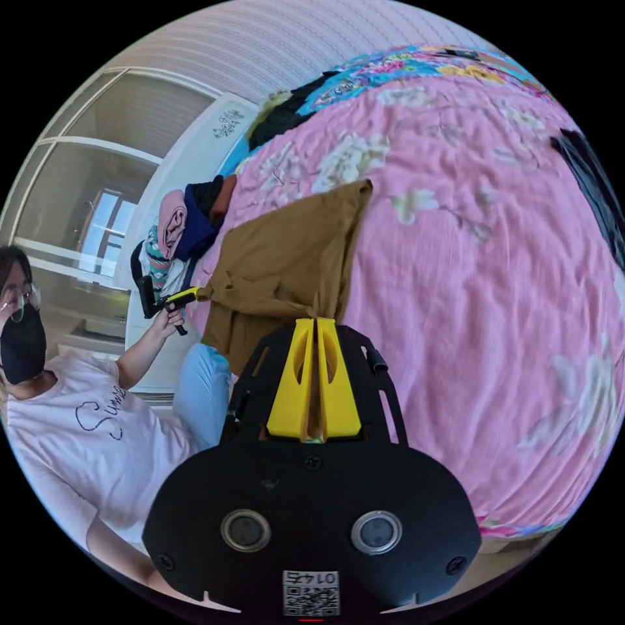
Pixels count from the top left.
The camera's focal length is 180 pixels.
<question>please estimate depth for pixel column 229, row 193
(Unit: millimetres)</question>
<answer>Approximately 739 mm.</answer>
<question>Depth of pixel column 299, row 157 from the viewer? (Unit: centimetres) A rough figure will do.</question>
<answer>It's roughly 43 cm from the lens.</answer>
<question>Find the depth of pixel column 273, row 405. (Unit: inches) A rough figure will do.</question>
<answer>That's 3 in.</answer>
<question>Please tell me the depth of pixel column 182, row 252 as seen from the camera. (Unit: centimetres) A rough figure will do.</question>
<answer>Its depth is about 74 cm.</answer>
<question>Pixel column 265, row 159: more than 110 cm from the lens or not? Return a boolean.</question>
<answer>false</answer>
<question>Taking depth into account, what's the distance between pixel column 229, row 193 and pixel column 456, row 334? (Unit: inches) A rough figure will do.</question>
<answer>roughly 41 in</answer>
